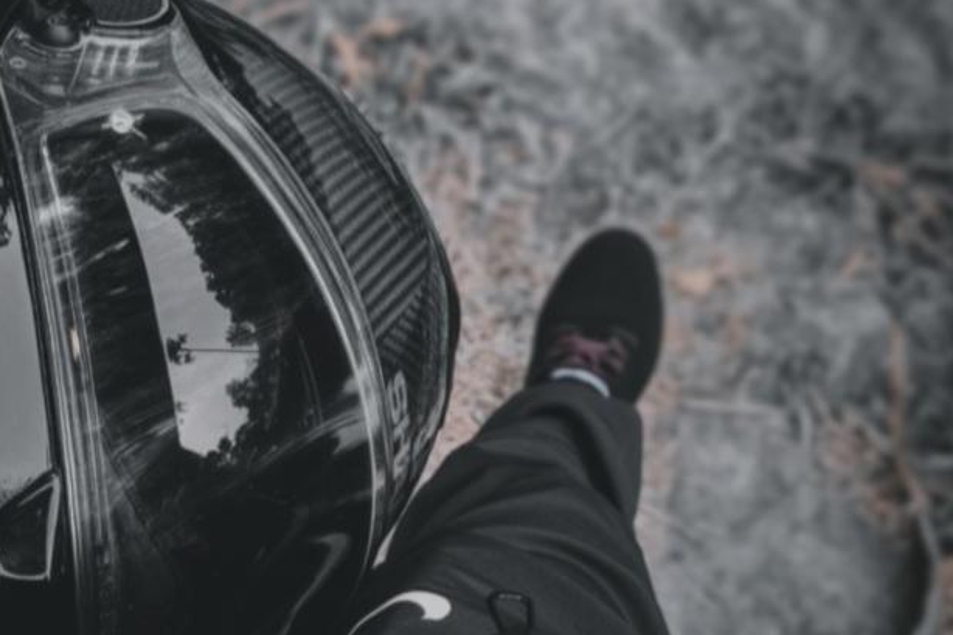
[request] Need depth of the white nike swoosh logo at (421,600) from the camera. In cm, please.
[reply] approximately 60.5 cm
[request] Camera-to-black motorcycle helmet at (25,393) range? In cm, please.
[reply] approximately 52.6 cm
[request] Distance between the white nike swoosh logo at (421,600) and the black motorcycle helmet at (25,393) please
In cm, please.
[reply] approximately 18.1 cm
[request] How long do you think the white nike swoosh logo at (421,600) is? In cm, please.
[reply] approximately 4.1 cm
